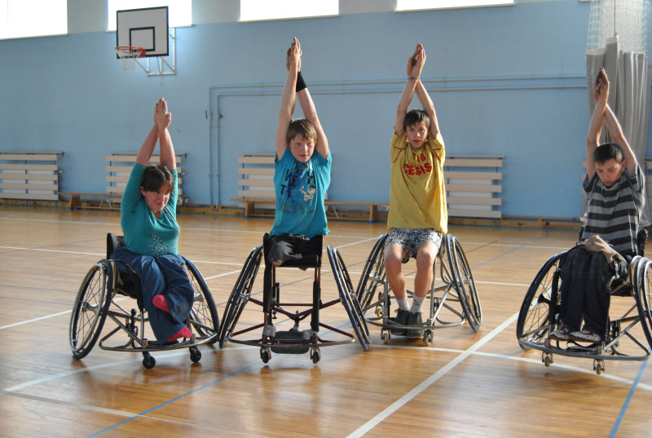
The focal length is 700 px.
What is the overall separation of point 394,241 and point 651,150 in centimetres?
624

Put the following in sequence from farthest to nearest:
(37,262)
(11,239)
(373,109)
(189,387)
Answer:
1. (373,109)
2. (11,239)
3. (37,262)
4. (189,387)

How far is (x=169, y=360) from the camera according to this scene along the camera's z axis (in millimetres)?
2945

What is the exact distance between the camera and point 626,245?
2.89m

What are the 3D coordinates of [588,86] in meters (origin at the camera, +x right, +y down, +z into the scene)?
(3.08, -1.55, 8.16)

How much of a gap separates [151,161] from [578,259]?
9242 mm

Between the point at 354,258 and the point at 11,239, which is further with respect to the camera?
the point at 11,239

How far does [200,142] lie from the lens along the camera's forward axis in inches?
423

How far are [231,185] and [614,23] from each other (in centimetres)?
576

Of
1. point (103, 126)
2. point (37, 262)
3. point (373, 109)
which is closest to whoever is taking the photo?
point (37, 262)

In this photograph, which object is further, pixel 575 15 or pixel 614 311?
pixel 575 15

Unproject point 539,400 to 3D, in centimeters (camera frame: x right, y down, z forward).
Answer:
(74, 63, 242)

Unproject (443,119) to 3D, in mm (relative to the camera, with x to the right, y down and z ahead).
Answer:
(1574, -1329, 9289)

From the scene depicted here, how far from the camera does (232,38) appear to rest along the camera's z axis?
10438mm

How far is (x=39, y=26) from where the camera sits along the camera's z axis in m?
11.9

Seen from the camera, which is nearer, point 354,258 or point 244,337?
point 244,337

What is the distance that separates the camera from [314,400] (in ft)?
7.95

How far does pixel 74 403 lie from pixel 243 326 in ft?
4.19

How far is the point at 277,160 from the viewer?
3.08 meters

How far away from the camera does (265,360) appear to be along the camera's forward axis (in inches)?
113

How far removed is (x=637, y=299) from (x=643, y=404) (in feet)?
1.40

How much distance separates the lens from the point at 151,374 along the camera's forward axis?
2727 millimetres

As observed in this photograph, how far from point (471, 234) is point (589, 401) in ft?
19.2
